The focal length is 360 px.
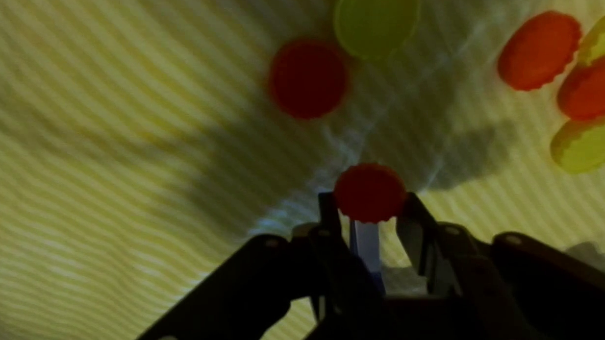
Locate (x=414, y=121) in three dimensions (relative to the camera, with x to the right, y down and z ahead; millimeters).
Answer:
(50, -22, 162)

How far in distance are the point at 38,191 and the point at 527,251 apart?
7.83 inches

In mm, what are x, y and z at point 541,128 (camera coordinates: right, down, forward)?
(112, -19, 168)

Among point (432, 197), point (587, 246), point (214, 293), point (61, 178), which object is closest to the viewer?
point (214, 293)

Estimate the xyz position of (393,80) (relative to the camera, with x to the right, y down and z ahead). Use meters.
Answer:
(0.038, -0.037, 0.150)

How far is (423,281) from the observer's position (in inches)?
9.02

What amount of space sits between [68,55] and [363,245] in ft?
0.537

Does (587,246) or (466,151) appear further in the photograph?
(587,246)

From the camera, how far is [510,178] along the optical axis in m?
0.184

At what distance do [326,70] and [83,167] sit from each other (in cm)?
11.5

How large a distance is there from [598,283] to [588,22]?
0.103m

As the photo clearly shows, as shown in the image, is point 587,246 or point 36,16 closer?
point 36,16

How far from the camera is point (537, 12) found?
137 millimetres

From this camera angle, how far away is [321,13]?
13.2 cm

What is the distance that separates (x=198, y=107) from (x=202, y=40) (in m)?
0.027

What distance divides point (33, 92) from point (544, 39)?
0.202m

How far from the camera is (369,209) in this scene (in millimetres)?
156

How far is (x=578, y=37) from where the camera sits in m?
0.143

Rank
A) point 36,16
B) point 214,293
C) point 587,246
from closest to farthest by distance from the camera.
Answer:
point 214,293
point 36,16
point 587,246

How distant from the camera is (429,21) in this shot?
136 mm

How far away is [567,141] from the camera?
0.173 m

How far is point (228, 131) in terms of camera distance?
0.515ft

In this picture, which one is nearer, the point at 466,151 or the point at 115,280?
the point at 466,151
